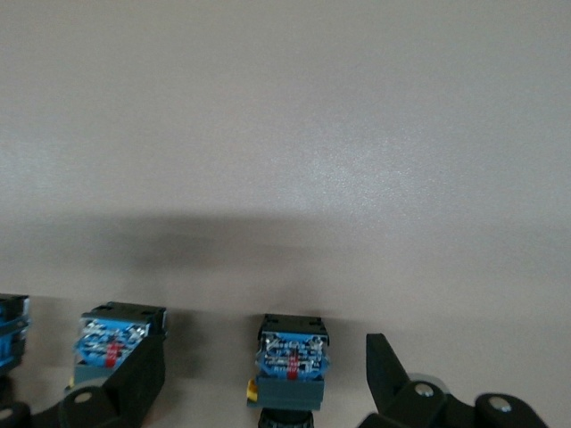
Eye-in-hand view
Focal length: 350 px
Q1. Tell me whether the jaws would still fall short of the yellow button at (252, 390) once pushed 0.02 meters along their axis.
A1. No

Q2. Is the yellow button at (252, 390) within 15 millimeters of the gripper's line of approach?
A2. No

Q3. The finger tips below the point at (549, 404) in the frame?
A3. No

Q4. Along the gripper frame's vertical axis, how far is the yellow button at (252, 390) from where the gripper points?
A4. 0.031 meters down

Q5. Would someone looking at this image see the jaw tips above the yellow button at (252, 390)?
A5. Yes

